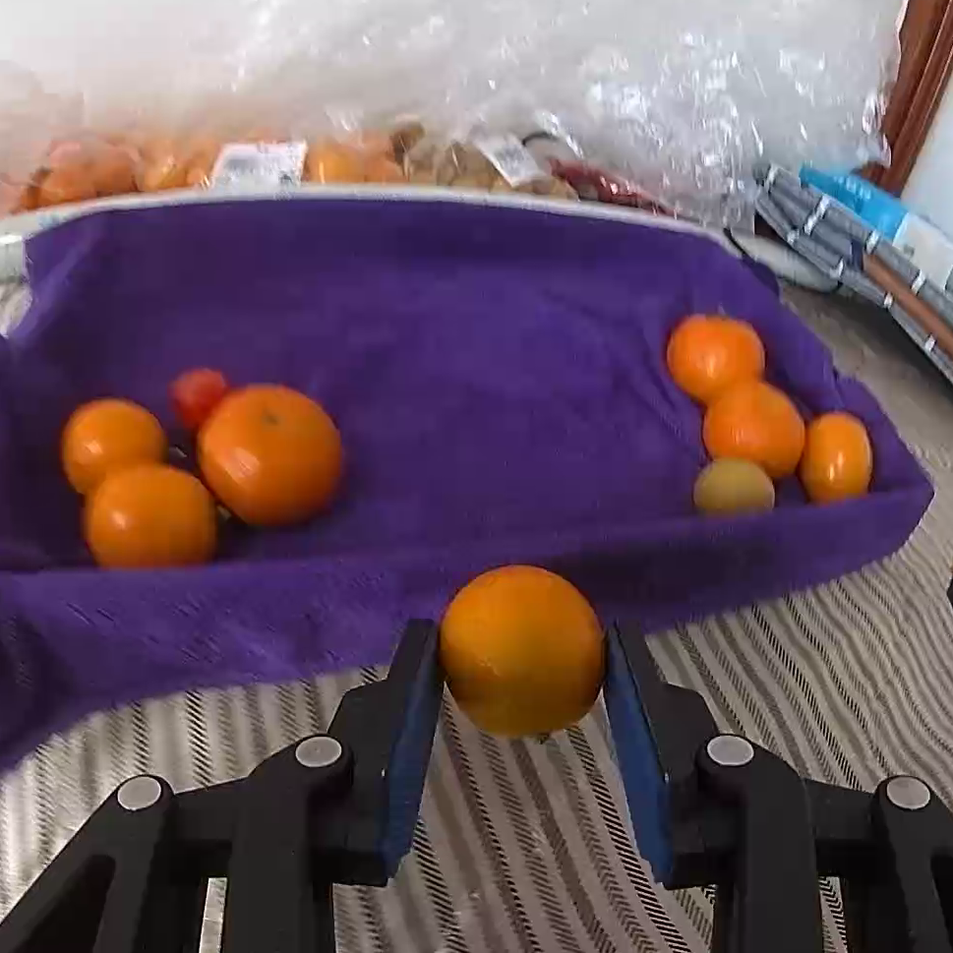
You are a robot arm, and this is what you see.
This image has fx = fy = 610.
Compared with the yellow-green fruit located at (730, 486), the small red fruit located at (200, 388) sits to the left in the photo.
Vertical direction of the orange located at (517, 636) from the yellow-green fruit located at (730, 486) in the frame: down
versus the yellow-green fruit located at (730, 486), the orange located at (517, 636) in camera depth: closer
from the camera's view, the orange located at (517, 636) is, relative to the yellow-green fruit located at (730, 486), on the left.
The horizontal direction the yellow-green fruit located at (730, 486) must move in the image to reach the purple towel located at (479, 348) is left.
